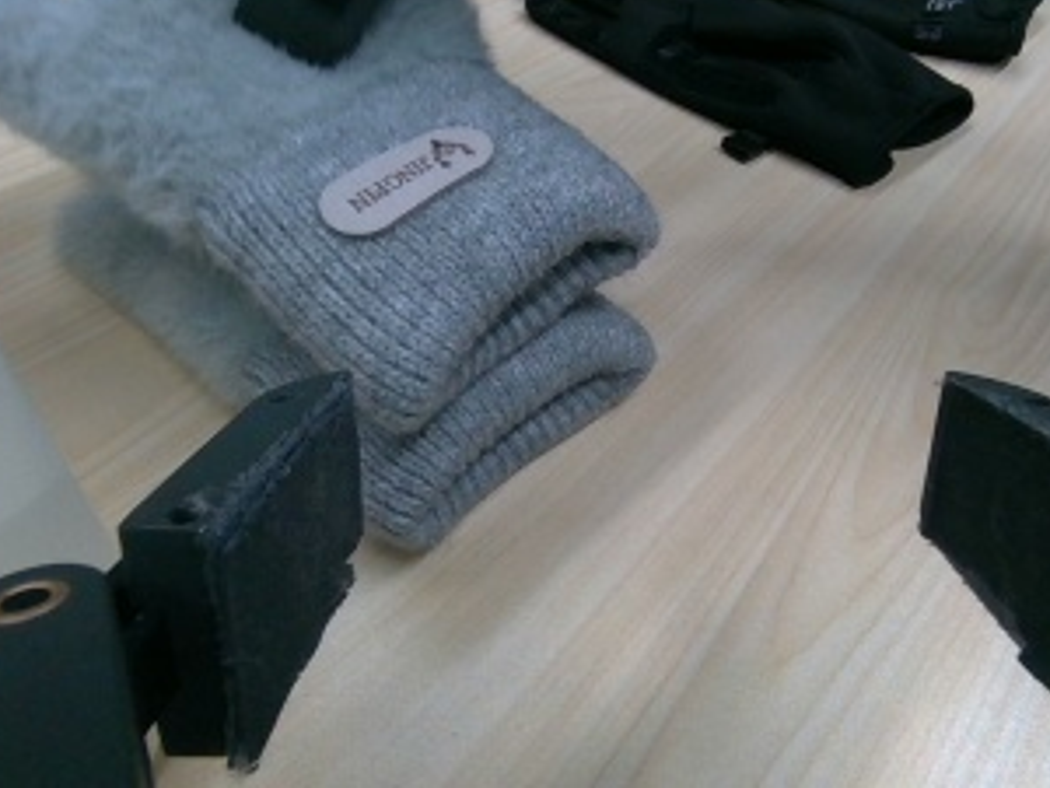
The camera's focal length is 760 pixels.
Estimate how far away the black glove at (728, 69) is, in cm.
33.8
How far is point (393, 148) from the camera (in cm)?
16.2
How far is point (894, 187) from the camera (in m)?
0.28
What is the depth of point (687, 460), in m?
0.20
